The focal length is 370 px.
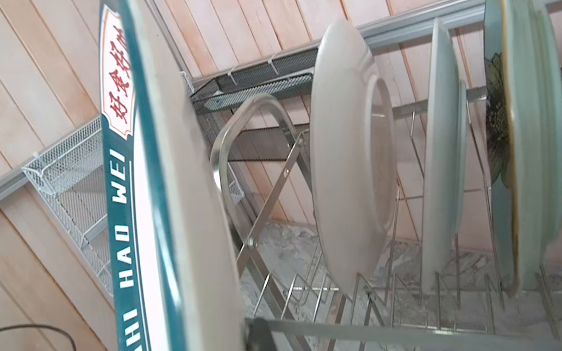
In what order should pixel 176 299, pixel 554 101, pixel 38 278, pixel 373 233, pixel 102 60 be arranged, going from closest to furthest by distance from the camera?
1. pixel 176 299
2. pixel 102 60
3. pixel 554 101
4. pixel 373 233
5. pixel 38 278

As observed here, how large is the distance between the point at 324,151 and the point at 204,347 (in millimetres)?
164

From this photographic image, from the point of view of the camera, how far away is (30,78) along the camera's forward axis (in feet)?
2.04

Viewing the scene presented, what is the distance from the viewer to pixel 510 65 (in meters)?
0.17

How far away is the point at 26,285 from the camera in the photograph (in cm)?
63.7

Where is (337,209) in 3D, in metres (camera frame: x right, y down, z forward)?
(0.031, 0.018, 0.230)

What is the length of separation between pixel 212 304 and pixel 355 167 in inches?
6.99

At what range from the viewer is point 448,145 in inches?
8.34

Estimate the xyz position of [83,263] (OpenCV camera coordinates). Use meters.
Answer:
(-0.403, 0.167, 0.709)

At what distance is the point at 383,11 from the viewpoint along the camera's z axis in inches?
21.22

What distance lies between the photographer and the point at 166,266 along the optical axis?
6.6 cm

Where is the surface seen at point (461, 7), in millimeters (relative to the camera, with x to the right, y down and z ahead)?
(212, -190, 452)

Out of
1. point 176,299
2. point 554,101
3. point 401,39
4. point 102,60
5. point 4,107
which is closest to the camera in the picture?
point 176,299

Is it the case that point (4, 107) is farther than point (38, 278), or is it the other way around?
point (38, 278)

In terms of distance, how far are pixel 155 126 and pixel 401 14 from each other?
1.663 ft

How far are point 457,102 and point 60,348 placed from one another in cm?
78.5

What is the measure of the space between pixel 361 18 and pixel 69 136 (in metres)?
0.55

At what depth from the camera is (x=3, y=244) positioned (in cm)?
60.4

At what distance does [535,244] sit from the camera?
0.20 meters

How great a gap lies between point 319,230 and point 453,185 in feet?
0.25

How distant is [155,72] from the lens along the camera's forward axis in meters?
0.08

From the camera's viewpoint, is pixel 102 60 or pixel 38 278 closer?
pixel 102 60
